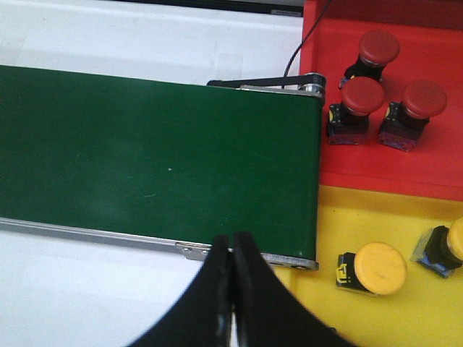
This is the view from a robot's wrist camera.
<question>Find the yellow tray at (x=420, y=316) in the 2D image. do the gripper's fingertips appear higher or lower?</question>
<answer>Higher</answer>
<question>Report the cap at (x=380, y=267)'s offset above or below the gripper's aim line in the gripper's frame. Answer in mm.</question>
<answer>down 92</answer>
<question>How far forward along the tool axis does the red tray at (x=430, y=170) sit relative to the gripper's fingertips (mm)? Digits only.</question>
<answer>249</answer>
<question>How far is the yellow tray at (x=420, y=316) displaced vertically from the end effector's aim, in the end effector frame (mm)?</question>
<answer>down 166</answer>
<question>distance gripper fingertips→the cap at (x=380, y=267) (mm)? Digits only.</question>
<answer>187</answer>
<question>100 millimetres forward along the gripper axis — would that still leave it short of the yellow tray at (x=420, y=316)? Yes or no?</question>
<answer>Yes</answer>
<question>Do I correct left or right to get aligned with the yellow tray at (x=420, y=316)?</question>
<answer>right</answer>
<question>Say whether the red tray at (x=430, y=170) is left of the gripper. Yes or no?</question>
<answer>No</answer>
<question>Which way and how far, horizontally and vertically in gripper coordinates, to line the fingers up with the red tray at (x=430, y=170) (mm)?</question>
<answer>right 203 / down 64</answer>
